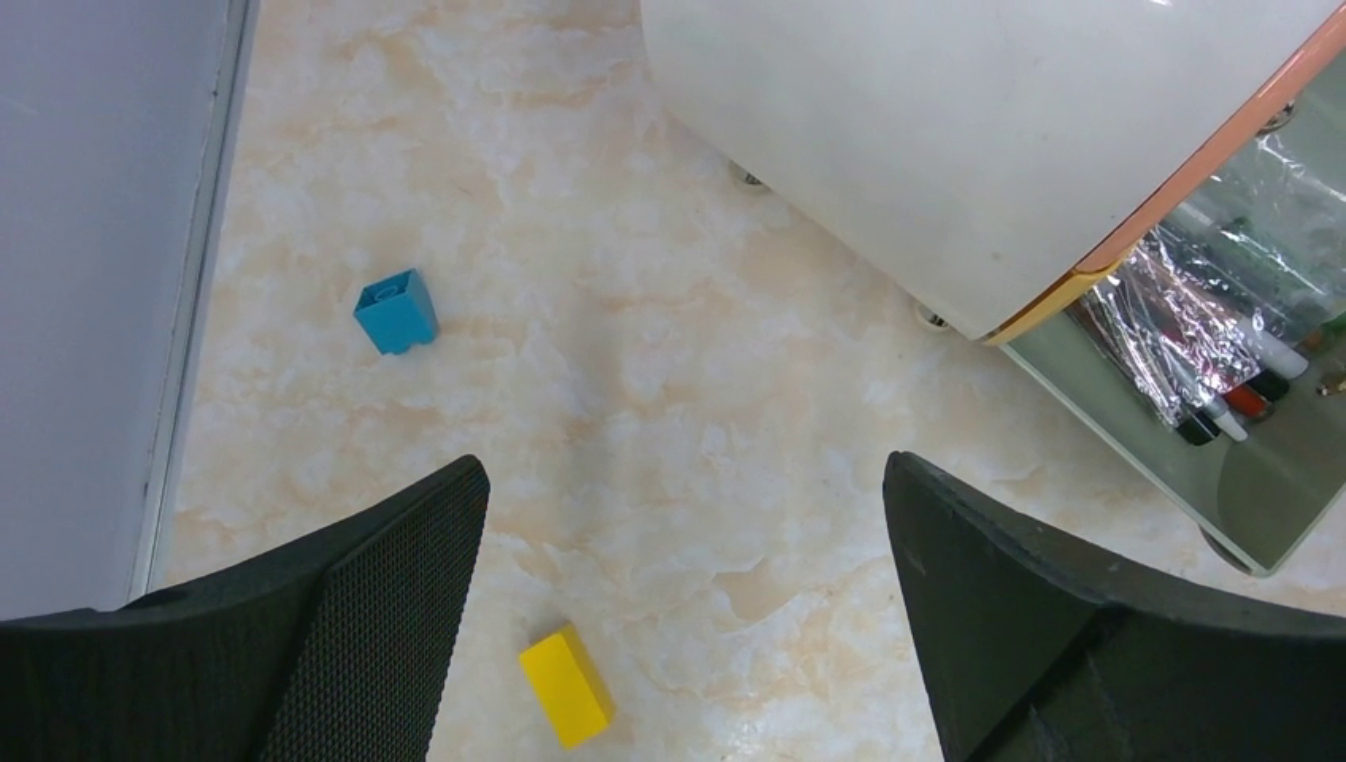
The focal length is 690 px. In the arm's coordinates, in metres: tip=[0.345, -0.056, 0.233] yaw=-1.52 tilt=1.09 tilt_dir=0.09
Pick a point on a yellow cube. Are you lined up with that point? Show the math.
Yellow cube: pixel (567, 686)
Going straight down, the gripper lands at: (712, 506)
Gap right in the picture ≈ -0.068 m
Gap up in the picture ≈ -0.086 m
Picture right, in the arm's axes = (cos(yaw), sin(yaw)) = (cos(-1.52), sin(-1.52)) = (0.051, -0.999)
Picture up, in the arm's axes = (-sin(yaw), cos(yaw)) = (0.999, 0.051)
Move = gap right × picture right + gap up × picture up = -0.068 × (0.051, -0.999) + (-0.086) × (0.999, 0.051) = (-0.089, 0.064) m
Target = tip + move = (0.345, -0.056) + (-0.089, 0.064) = (0.256, 0.008) m
Distance to move = √((-0.089)² + 0.064²) = 0.110 m
Lined up (within 0.02 m)? 0.110 ≥ 0.02, so no
